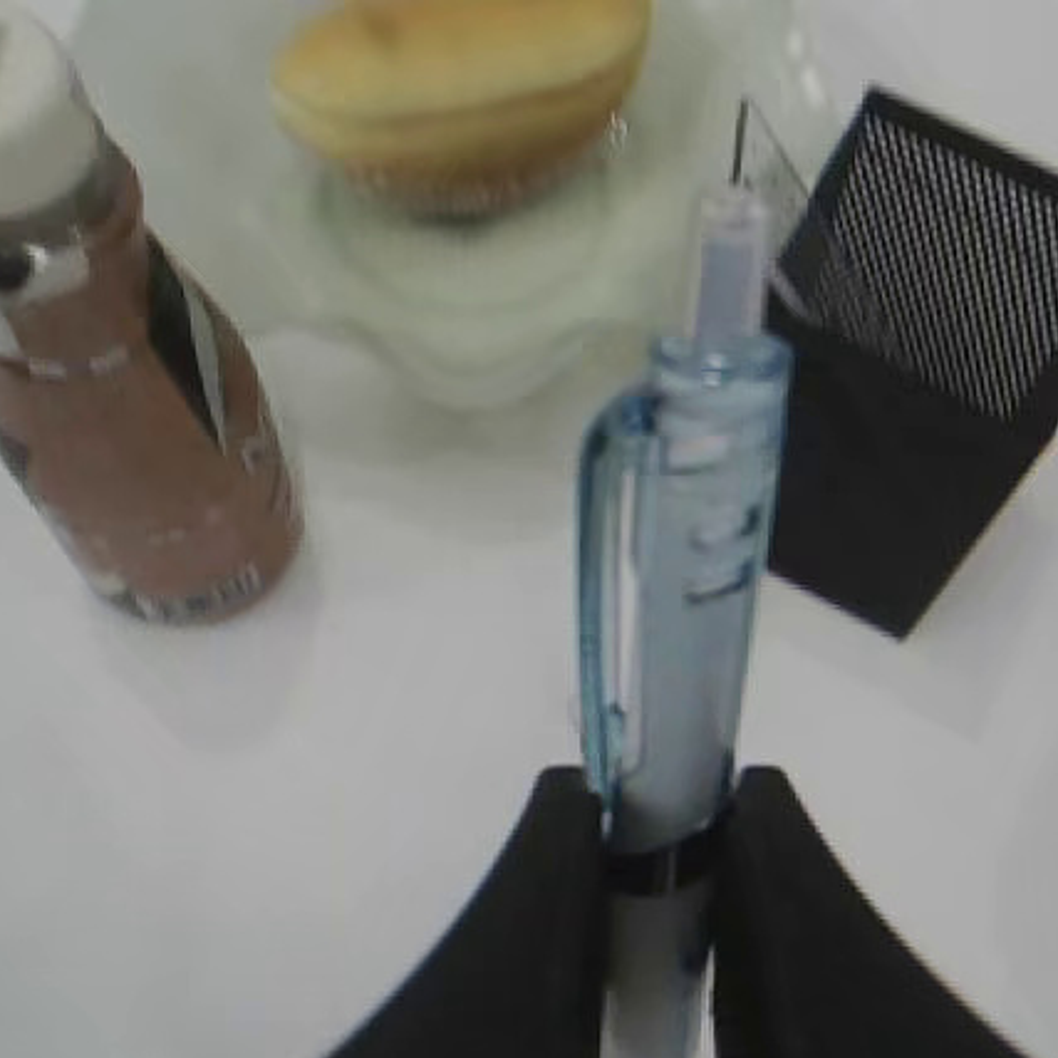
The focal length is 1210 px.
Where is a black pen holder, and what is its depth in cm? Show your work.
Position in the image: (950, 271)
Edge pixels: (803, 586), (1009, 151)
Span in pixels = √((1009 - 803)² + (586 - 151)²) = 481 px
Physical span ≈ 12.8 cm
Distance from the camera = focal length · physical span / span in pixels = 1210 · 12.8 / 481 = 32.2 cm
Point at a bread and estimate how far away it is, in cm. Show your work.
Position in the image: (454, 105)
Edge pixels: (276, 106), (620, 106)
Span in pixels = 620 - 276 = 344 px
Physical span ≈ 10.5 cm
Distance from the camera = focal length · physical span / span in pixels = 1210 · 10.5 / 344 = 36.9 cm
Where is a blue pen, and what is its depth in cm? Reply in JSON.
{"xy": [687, 447], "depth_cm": 9.2}
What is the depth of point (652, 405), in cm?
9.2
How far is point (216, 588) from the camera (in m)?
0.314
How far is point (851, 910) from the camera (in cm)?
8.9
